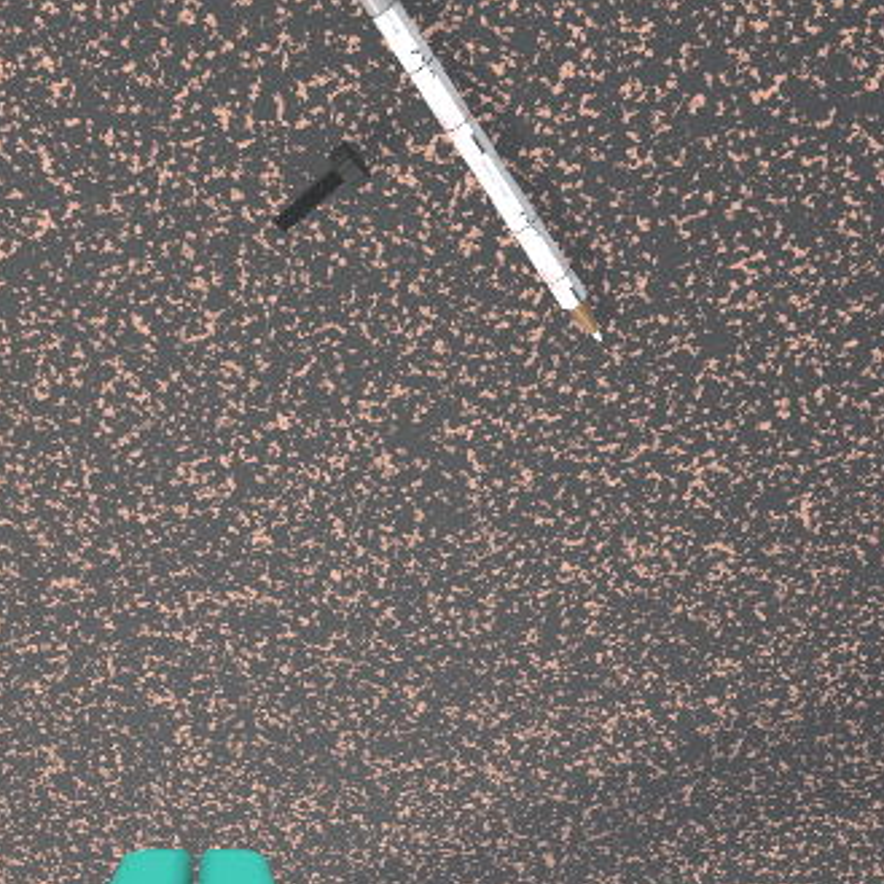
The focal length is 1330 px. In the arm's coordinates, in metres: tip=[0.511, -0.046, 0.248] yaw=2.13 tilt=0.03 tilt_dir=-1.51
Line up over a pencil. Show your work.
Pencil: pixel (471, 141)
Going straight down, the gripper lands at: (309, 44)
Error right in the image: about 0.043 m
Error up in the image: about -0.023 m
Image right, in the arm's axes = (cos(yaw), sin(yaw)) = (cos(2.13), sin(2.13)) = (-0.531, 0.848)
Image up, in the arm's axes = (-sin(yaw), cos(yaw)) = (-0.848, -0.531)
Move = error right * image right + error up * image up = 0.043 * (-0.531, 0.848) + (-0.023) * (-0.848, -0.531) = (-0.003, 0.049) m
Target = tip + move = (0.511, -0.046) + (-0.003, 0.049) = (0.508, 0.003) m
Length of the move = sqrt((-0.003)^2 + 0.049^2) = 0.049 m
Lined up to begin with (within 0.02 m)? 0.049 >= 0.02, so no
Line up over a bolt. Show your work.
Bolt: pixel (326, 186)
Going straight down, the gripper lands at: (309, 44)
Error right in the image: about 0.005 m
Error up in the image: about -0.036 m
Image right, in the arm's axes = (cos(yaw), sin(yaw)) = (cos(2.13), sin(2.13)) = (-0.531, 0.848)
Image up, in the arm's axes = (-sin(yaw), cos(yaw)) = (-0.848, -0.531)
Move = error right * image right + error up * image up = 0.005 * (-0.531, 0.848) + (-0.036) * (-0.848, -0.531) = (0.028, 0.023) m
Target = tip + move = (0.511, -0.046) + (0.028, 0.023) = (0.539, -0.023) m
Length of the move = sqrt(0.028^2 + 0.023^2) = 0.036 m
Lined up to begin with (within 0.02 m)? 0.036 >= 0.02, so no
